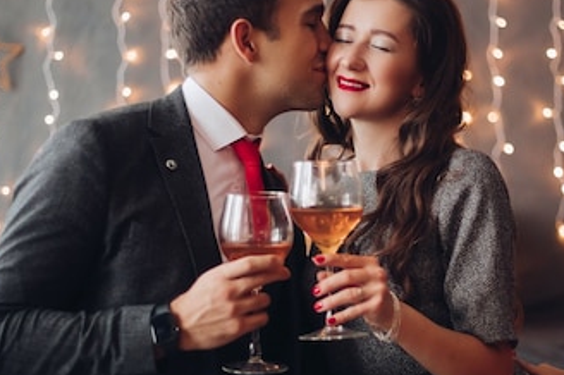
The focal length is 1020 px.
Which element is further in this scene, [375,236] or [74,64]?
[74,64]

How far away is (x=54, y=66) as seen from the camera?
514 centimetres

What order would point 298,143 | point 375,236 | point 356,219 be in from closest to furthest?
point 356,219
point 375,236
point 298,143

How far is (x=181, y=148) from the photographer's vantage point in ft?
5.99

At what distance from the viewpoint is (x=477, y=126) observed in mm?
4842

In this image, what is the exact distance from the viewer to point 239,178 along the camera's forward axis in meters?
1.91

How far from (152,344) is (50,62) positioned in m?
3.79

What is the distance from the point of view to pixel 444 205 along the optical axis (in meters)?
1.82

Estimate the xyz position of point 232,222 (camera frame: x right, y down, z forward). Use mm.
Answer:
(-70, 51, 1477)

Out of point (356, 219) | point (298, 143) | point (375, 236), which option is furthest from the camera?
point (298, 143)

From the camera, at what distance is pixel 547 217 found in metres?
4.80

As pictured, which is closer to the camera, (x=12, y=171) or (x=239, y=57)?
(x=239, y=57)

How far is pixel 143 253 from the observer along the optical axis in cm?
173

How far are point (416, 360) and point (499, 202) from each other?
0.32 meters

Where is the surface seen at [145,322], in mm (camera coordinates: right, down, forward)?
(-210, 208, 1587)

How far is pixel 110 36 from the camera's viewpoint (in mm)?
5112

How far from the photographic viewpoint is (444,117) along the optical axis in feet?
6.57

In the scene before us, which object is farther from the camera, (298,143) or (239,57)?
(298,143)

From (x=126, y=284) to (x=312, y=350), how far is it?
47 cm

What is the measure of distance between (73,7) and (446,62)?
3421 mm

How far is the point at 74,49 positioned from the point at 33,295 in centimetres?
361

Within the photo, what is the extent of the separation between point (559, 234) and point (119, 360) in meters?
3.57

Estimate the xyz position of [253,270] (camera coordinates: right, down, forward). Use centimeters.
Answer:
(-4, 12, 148)
